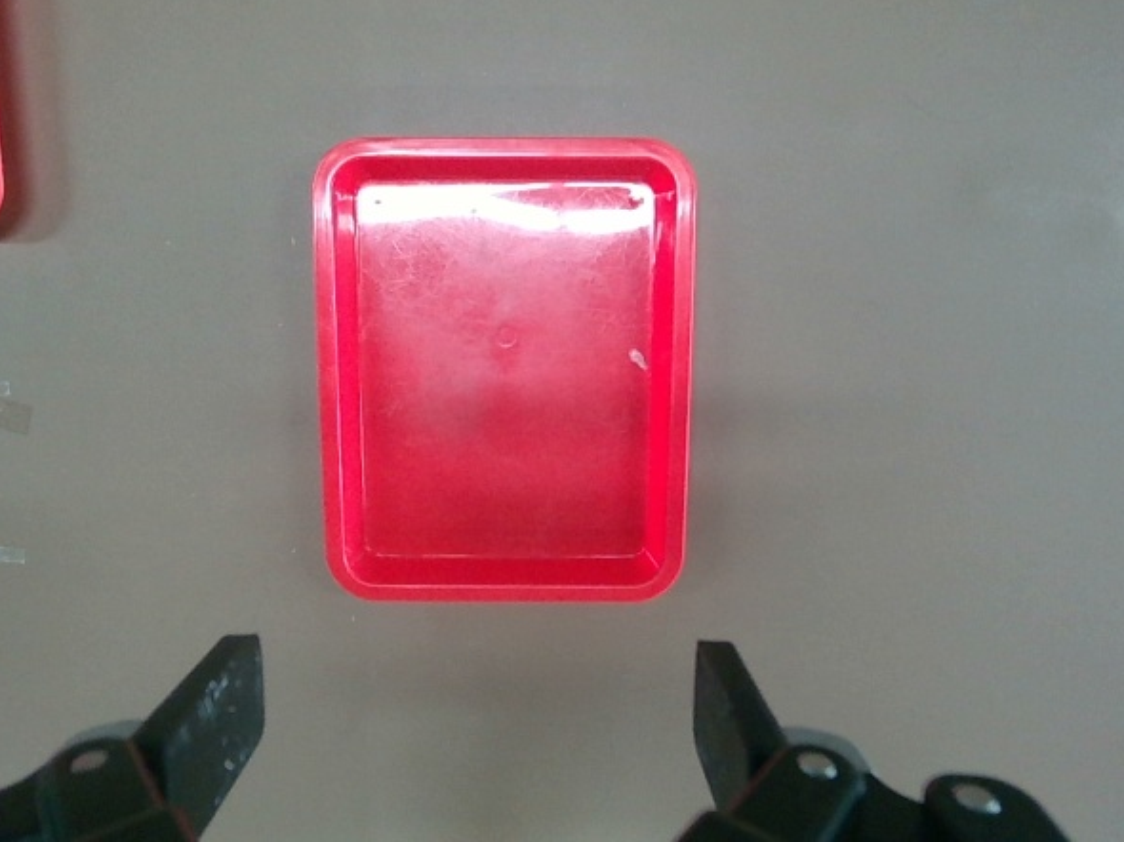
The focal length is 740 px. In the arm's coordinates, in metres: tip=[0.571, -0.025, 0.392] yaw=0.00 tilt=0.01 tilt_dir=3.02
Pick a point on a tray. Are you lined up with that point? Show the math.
Tray: at (503, 364)
Where the gripper would land: (521, 407)
Offset right in the picture ≈ -0.012 m
Offset up in the picture ≈ 0.033 m
Picture right, in the arm's axes = (cos(yaw), sin(yaw)) = (cos(0.00), sin(0.00)) = (1.000, 0.000)
Picture up, in the arm's axes = (-sin(yaw), cos(yaw)) = (0.000, 1.000)
Move = offset right × picture right + offset up × picture up = -0.012 × (1.000, 0.000) + 0.033 × (0.000, 1.000) = (-0.012, 0.033) m
Target = tip + move = (0.571, -0.025) + (-0.012, 0.033) = (0.559, 0.008) m
Distance to move = √((-0.012)² + 0.033²) = 0.035 m
Lined up (within 0.02 m)? 0.035 ≥ 0.02, so no
